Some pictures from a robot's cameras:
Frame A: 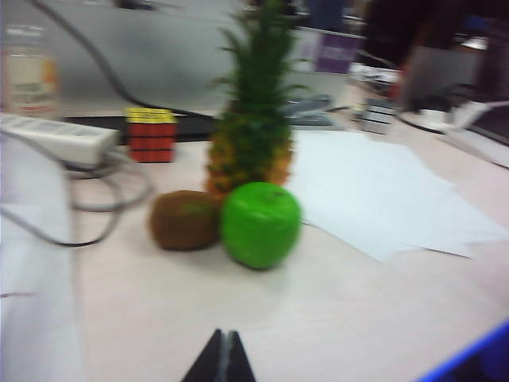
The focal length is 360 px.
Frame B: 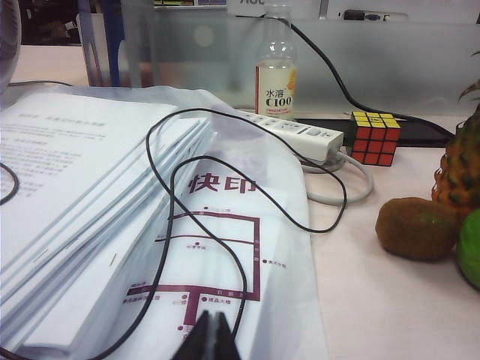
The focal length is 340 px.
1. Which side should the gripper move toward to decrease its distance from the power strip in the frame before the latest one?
left
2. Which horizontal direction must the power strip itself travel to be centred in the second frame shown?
left
